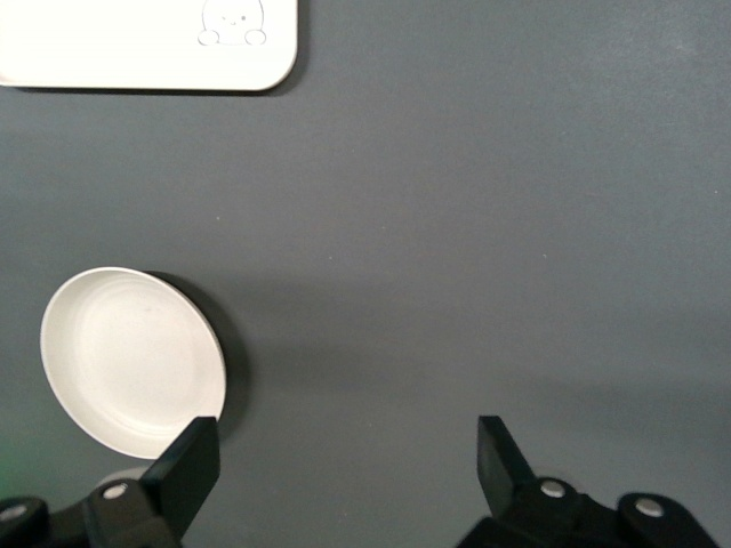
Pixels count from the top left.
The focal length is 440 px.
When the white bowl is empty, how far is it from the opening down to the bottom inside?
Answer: 21 mm
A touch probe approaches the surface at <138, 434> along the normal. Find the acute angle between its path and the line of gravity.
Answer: 26°
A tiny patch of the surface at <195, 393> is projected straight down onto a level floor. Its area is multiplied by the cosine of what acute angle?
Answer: 8°
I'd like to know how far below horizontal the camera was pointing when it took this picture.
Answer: 72°
